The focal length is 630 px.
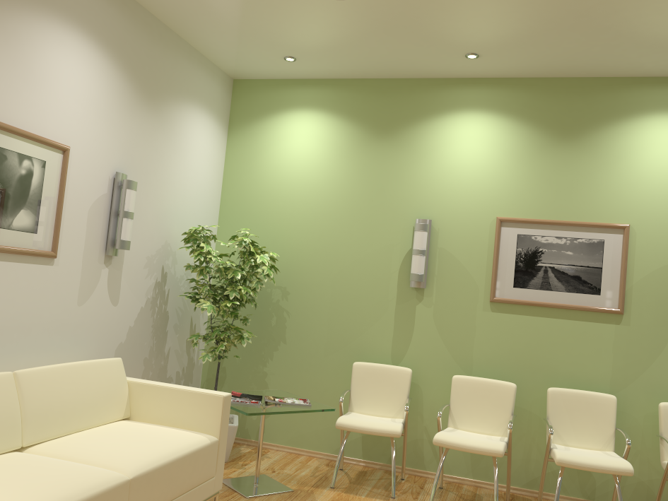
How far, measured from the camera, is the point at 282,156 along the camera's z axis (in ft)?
18.8

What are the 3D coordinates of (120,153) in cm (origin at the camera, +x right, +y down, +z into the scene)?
(-150, -68, 438)

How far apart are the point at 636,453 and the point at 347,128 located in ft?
11.4

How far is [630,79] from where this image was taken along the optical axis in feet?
16.3

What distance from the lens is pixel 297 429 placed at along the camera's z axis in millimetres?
5479

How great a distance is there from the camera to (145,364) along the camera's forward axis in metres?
4.87

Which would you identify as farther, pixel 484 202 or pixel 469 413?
pixel 484 202

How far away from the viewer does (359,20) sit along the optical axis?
14.5 feet

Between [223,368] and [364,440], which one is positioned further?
[223,368]

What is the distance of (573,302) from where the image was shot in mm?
4943

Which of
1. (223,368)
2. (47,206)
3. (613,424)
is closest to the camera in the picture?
(47,206)

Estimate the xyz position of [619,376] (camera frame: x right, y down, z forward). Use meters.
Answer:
(2.18, 0.97, 4.81)

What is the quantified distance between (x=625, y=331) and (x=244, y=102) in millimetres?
3836

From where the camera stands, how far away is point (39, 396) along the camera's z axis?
3.28 m

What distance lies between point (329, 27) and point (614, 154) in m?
2.43

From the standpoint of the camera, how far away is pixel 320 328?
217 inches

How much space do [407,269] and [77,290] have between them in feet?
8.61

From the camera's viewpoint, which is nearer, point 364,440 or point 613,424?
point 613,424

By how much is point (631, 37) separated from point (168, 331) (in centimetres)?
409

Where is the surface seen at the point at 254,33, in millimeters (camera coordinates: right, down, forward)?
(-608, -1665, 4809)

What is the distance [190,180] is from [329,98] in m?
1.45

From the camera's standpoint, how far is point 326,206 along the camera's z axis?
558 cm

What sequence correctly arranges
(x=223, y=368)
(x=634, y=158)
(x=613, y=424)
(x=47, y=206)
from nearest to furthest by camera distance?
(x=47, y=206) < (x=613, y=424) < (x=634, y=158) < (x=223, y=368)
